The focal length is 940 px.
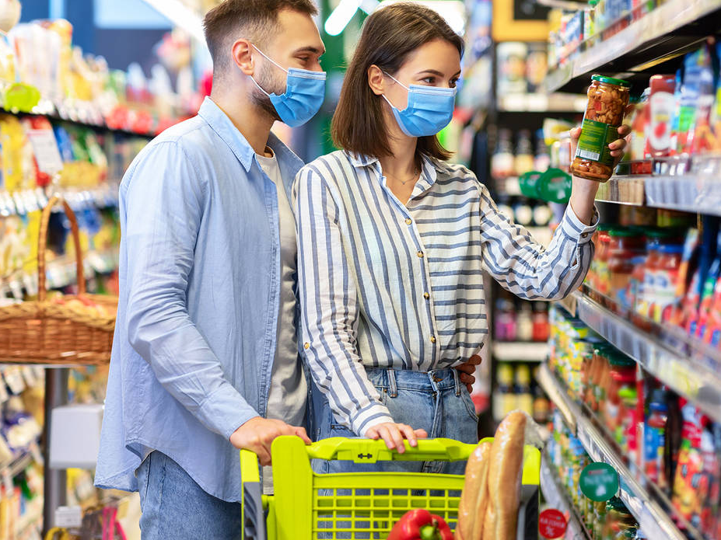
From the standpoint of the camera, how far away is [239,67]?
229 centimetres

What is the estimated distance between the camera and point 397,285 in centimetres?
208

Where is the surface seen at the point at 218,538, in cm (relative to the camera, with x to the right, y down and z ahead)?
(-33, 61, 214)

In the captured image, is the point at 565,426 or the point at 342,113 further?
the point at 565,426

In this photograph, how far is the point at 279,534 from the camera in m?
1.72

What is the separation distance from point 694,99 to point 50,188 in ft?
10.7

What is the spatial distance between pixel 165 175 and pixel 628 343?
106 cm

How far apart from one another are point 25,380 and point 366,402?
2712mm

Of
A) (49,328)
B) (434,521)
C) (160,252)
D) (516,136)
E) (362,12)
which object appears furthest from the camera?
(362,12)

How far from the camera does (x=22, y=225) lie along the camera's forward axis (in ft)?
13.7

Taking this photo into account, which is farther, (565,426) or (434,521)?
(565,426)

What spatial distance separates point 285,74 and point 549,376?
5.51 feet

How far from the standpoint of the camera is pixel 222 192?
214cm

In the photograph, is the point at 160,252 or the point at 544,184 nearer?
the point at 160,252

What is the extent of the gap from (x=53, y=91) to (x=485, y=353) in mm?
3716

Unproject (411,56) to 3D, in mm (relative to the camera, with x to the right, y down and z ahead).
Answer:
(115, -488, 2139)

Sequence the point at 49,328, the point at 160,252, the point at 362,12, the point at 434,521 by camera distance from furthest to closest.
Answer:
the point at 362,12 > the point at 49,328 > the point at 160,252 > the point at 434,521

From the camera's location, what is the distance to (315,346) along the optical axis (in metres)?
1.98

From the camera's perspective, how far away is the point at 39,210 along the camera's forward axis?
4388 mm

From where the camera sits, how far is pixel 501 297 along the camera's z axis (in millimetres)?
5648

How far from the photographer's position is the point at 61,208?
4.78m

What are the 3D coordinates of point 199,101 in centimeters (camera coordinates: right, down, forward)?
(-158, -166, 921)

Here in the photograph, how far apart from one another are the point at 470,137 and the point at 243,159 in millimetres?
4959
